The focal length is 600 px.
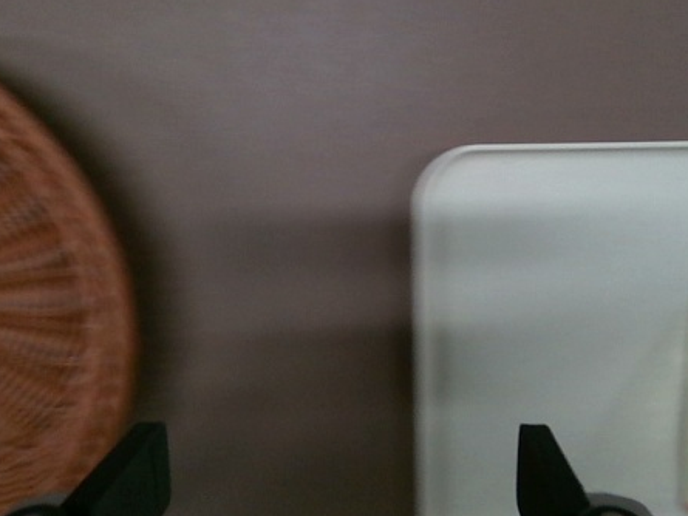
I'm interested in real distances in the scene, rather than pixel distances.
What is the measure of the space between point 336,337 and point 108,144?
168 millimetres

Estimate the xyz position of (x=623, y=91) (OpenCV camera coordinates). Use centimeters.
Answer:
(15.9, -9.4, 32.5)

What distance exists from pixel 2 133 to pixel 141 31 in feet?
0.29

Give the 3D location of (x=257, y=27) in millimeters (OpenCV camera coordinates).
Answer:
(-47, -126, 326)

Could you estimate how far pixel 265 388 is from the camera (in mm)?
366

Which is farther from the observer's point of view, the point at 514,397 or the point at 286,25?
the point at 514,397

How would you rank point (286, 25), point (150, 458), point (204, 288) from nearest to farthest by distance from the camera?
point (150, 458), point (286, 25), point (204, 288)

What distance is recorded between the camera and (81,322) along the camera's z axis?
34.2cm

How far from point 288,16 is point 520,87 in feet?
0.44

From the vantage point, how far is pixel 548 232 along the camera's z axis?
33.9cm

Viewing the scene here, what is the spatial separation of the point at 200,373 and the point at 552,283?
0.21m

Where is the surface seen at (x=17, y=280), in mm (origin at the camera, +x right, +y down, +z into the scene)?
(-178, 12, 342)

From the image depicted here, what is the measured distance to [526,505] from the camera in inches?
5.31

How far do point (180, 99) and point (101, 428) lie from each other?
17.8 centimetres

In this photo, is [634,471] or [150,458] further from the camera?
[634,471]

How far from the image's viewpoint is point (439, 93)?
330 millimetres

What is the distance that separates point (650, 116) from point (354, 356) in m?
0.22

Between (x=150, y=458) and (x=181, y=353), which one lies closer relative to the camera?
(x=150, y=458)

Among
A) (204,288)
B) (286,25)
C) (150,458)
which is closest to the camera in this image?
(150,458)

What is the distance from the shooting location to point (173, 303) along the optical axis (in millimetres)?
356

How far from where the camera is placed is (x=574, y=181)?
333 millimetres

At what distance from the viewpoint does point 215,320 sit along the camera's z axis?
14.10 inches

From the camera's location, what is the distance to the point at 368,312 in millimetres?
355
